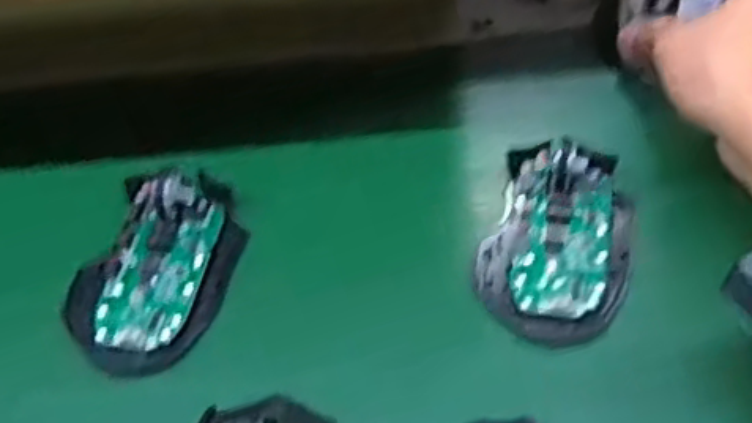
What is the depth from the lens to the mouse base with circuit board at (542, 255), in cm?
44.3
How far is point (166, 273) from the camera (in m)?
0.431
